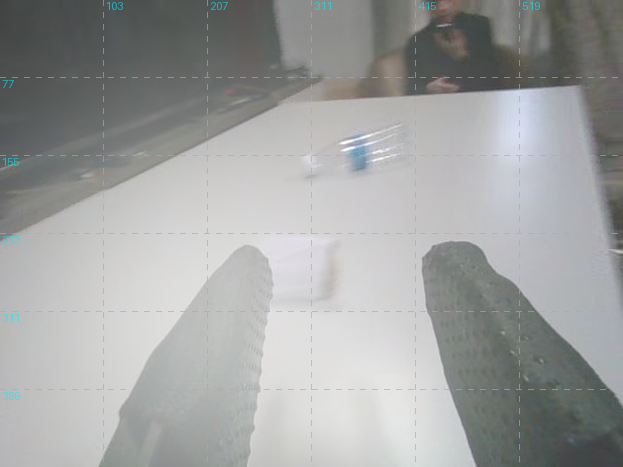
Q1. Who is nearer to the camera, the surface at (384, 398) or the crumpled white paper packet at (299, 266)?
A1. The surface at (384, 398).

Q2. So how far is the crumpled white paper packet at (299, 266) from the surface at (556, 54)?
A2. 1048 mm.

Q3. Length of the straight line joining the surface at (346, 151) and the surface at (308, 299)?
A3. 282 mm.

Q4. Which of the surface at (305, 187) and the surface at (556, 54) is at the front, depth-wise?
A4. The surface at (305, 187).

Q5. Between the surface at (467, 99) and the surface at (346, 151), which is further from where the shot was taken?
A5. The surface at (467, 99).

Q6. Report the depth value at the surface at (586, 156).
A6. 491 mm.

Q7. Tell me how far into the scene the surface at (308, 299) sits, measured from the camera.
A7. 321 mm.

